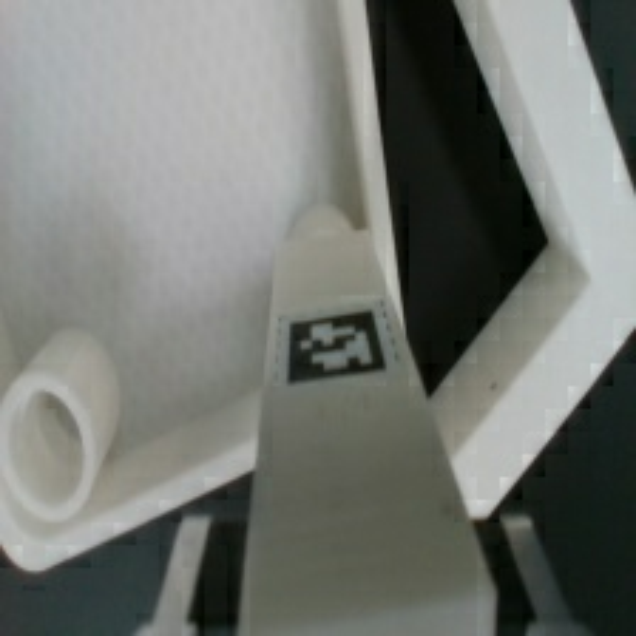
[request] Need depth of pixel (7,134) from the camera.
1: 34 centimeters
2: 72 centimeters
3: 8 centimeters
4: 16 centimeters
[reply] 4
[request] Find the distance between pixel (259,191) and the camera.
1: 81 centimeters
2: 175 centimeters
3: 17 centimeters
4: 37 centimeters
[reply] 3
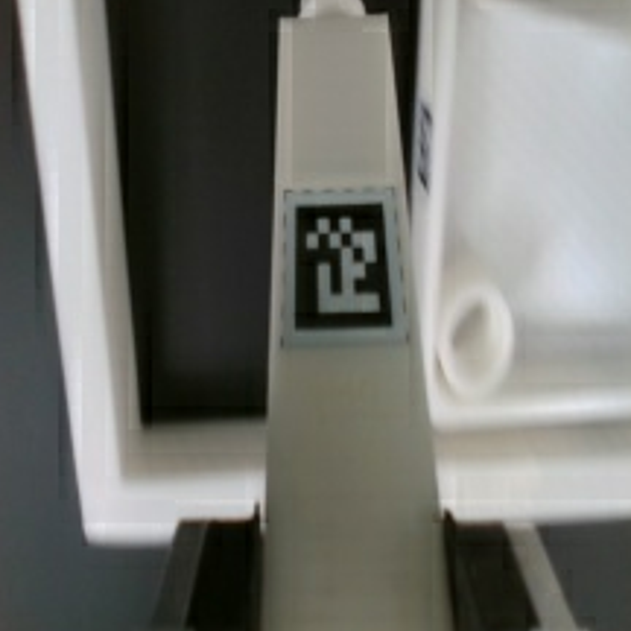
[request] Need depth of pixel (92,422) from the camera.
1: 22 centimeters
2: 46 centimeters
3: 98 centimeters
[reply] 1
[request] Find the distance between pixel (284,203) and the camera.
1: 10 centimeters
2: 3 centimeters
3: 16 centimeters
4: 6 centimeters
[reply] 1
